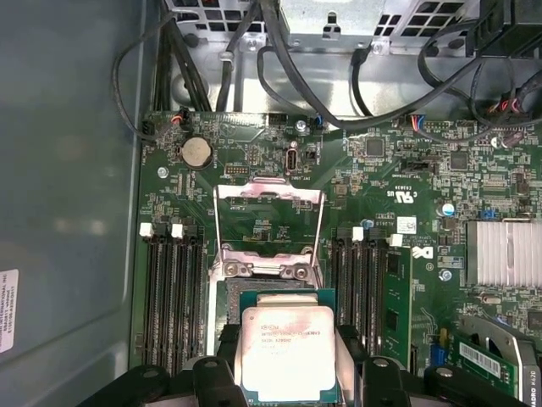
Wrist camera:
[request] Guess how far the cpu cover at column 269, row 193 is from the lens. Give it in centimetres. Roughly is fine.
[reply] 23 cm
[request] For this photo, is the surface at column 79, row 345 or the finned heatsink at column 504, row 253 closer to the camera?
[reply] the surface at column 79, row 345
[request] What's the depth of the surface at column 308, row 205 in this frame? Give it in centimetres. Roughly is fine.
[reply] 23 cm
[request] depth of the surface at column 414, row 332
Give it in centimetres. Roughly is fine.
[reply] 22 cm
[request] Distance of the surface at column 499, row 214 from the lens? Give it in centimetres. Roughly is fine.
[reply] 23 cm
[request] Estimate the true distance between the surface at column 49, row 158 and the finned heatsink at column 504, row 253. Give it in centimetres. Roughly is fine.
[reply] 26 cm
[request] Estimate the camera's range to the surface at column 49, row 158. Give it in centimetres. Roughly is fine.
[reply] 14 cm
